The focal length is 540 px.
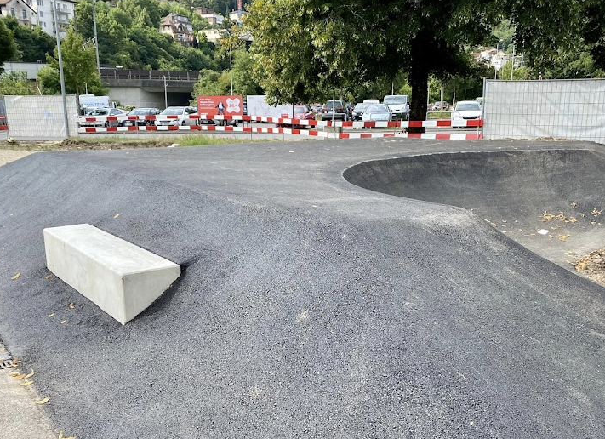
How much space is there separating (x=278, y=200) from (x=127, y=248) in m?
1.70

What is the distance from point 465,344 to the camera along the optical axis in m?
3.67

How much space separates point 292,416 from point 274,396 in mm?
226

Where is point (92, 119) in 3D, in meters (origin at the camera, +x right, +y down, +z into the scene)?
(-10.84, -5.16, 28.15)

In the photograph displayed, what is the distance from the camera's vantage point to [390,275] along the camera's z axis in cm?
430

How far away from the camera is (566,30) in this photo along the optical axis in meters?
14.9

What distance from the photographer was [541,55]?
15.9m

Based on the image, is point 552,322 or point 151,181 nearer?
point 552,322

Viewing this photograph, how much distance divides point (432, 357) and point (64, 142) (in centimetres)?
2168

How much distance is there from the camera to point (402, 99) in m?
41.6

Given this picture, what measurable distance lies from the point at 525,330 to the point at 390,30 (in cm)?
1343

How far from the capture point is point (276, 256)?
4.85 metres

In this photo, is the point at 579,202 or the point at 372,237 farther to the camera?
the point at 579,202

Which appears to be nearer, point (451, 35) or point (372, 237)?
point (372, 237)

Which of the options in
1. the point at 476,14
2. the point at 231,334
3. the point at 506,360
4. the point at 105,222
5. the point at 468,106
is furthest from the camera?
the point at 468,106

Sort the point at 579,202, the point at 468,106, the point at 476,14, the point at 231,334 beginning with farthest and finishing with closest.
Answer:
the point at 468,106, the point at 476,14, the point at 579,202, the point at 231,334

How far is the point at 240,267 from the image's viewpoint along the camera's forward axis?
16.2ft

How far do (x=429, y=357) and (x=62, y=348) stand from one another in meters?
3.35

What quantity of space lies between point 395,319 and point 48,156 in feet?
32.5

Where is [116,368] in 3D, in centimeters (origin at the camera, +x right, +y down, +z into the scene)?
(-150, 120, 440)

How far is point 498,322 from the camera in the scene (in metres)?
3.95

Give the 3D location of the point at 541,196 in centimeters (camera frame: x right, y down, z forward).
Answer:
(501, -49, 1135)

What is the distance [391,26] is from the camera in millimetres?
15822
